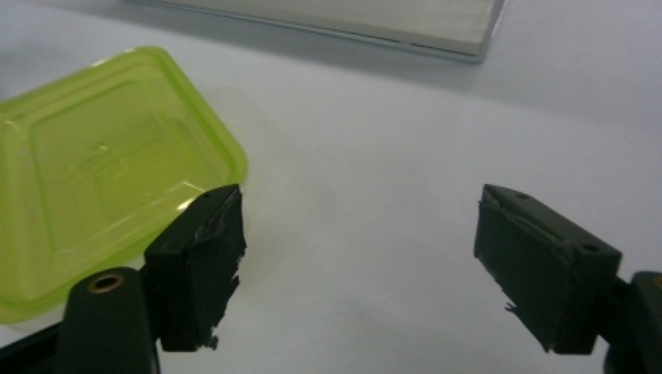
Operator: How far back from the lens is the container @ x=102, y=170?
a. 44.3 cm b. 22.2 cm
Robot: b. 22.2 cm
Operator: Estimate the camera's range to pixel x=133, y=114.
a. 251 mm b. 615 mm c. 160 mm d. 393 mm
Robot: a. 251 mm
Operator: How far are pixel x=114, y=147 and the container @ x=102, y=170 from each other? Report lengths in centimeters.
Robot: 2.0 cm
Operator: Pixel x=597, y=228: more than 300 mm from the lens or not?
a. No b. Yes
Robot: a. No
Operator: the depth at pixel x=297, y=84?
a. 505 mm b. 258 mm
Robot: b. 258 mm
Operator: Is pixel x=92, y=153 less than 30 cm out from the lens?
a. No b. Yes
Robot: b. Yes
